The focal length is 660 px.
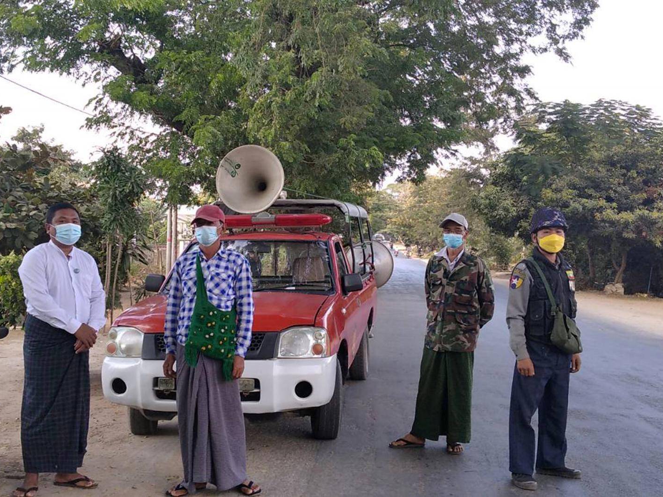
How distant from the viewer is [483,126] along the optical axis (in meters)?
21.4

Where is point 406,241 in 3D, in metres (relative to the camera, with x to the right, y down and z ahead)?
(8.54, -0.74, 74.03)

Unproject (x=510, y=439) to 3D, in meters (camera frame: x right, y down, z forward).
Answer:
(1.23, 1.31, 4.48)

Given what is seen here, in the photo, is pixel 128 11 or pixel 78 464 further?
pixel 128 11

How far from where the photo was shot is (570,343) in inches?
169

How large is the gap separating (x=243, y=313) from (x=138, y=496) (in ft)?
4.32

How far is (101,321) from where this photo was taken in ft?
14.2

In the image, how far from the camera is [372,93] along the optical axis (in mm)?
13345

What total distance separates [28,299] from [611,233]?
21.6 m

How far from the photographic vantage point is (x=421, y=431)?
508cm

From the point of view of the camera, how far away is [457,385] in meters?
4.94

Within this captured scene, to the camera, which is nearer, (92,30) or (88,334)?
(88,334)

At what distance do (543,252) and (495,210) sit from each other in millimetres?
22343

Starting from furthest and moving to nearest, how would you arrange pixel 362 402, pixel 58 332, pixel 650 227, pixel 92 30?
pixel 650 227, pixel 92 30, pixel 362 402, pixel 58 332

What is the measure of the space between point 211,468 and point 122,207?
480cm

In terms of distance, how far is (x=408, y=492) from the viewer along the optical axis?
428cm

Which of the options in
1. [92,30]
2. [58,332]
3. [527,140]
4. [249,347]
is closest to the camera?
[58,332]

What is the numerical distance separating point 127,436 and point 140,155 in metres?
10.5

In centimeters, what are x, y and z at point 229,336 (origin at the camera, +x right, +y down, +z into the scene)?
(-62, 54, 401)

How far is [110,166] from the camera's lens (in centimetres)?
790

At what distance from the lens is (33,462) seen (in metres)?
4.04

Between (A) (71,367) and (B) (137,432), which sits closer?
(A) (71,367)

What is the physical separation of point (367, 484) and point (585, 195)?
2109cm
